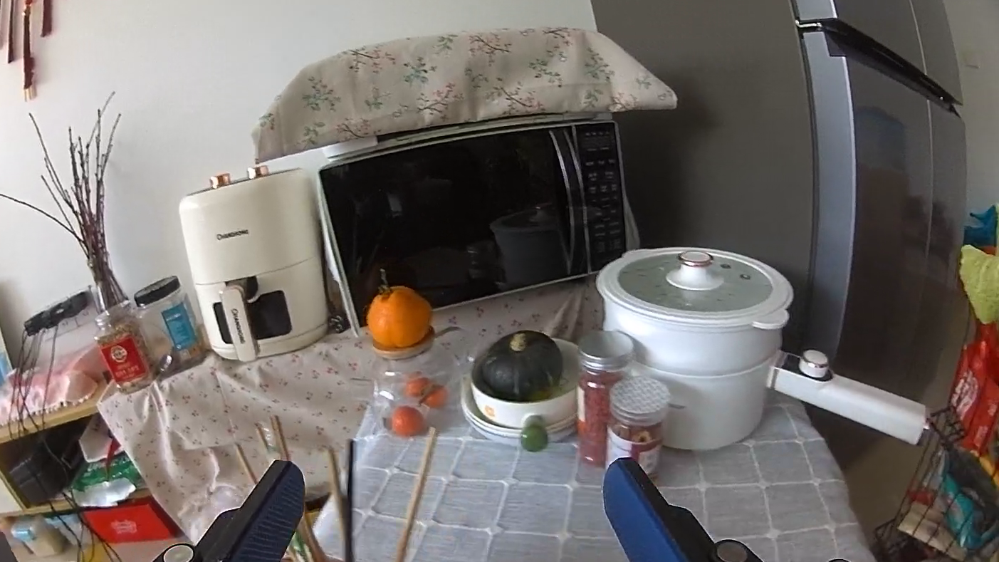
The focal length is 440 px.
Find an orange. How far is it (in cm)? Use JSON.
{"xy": [399, 318], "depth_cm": 50.0}
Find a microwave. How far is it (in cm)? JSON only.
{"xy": [473, 230], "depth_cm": 60.3}
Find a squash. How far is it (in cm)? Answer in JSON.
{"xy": [520, 377], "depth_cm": 49.8}
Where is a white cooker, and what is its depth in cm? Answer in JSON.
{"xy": [696, 344], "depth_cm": 37.0}
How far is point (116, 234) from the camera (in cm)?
73.1
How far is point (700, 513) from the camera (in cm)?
36.6
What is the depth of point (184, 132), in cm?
69.1
